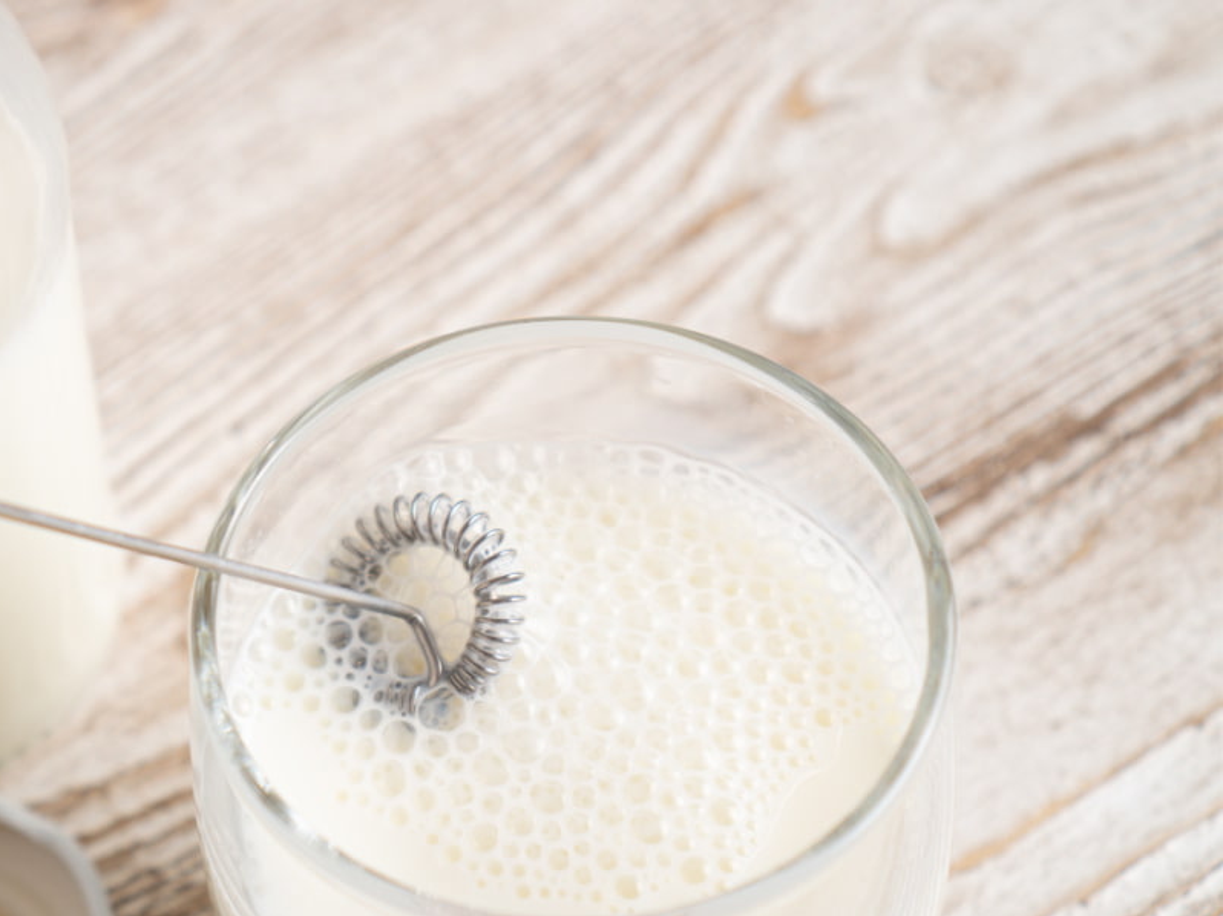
Set the gripper width for the spring coil whisk at (468, 553): how wide is it? (in inches) ~0.9 inches
